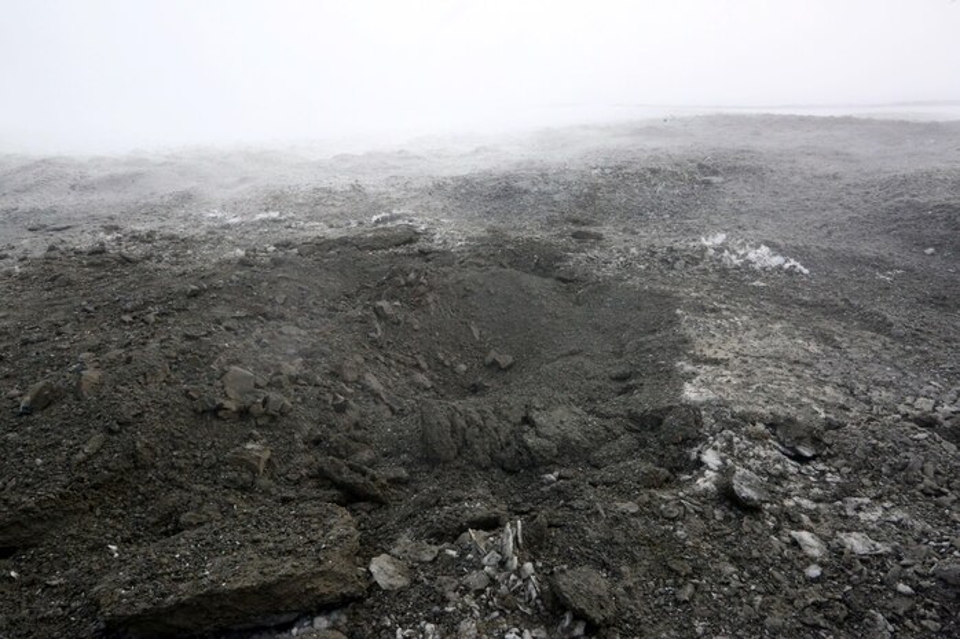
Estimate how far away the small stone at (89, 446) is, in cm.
341.2
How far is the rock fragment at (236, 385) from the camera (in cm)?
406.2
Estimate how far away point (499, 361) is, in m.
5.04
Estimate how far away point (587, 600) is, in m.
2.50
